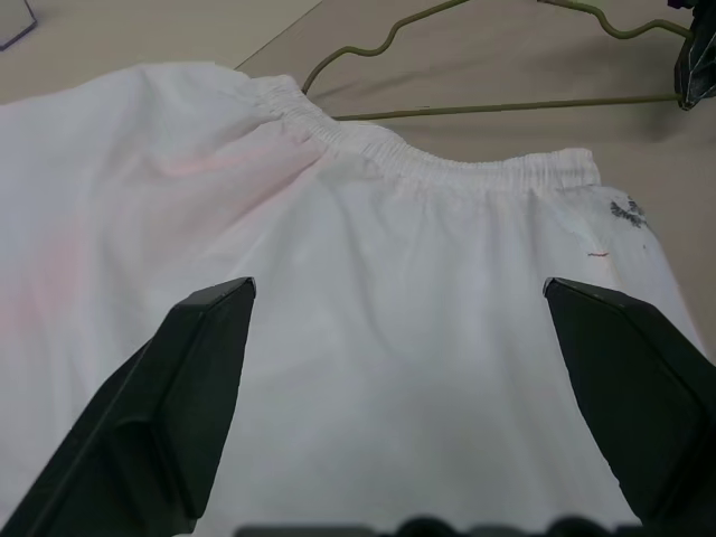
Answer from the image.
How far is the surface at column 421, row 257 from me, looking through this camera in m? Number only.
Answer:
0.217
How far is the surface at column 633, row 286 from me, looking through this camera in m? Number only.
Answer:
0.192
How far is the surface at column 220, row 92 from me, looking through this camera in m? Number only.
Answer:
0.291
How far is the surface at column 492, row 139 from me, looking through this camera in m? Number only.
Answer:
0.292
